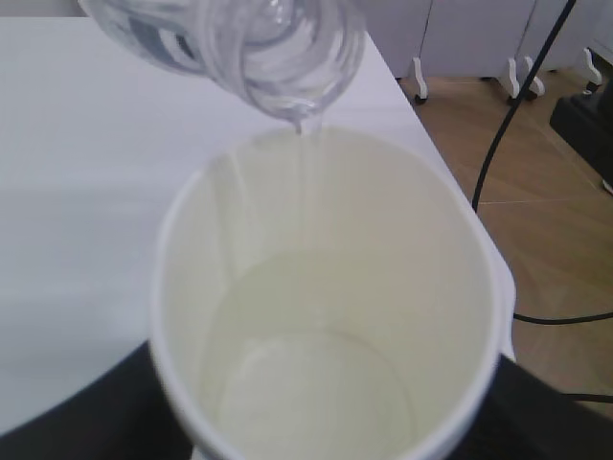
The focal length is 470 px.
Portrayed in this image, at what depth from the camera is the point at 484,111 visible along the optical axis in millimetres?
1689

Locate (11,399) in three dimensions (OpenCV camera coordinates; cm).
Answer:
(-12.2, 7.6, 19.6)

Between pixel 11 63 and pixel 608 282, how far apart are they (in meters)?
1.271

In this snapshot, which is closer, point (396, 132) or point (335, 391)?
point (335, 391)

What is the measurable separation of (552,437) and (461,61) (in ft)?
6.013

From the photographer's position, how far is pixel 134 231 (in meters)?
0.270

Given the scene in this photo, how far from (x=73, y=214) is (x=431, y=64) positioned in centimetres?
163.5

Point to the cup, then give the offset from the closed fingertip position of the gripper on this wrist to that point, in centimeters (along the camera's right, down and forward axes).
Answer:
[326,317], offset (0.4, 0.2, 3.2)

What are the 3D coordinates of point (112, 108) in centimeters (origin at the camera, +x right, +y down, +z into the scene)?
(-14.7, -8.0, 36.0)

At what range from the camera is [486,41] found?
5.504 ft

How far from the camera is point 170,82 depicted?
0.395 m

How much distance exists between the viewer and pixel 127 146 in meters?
0.327

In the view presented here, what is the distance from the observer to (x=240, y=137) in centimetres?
34.5

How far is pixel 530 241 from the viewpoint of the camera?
123.7cm

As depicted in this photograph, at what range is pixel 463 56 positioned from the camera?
170.3 cm

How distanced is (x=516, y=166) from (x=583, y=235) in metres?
0.309

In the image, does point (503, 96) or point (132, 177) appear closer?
point (132, 177)
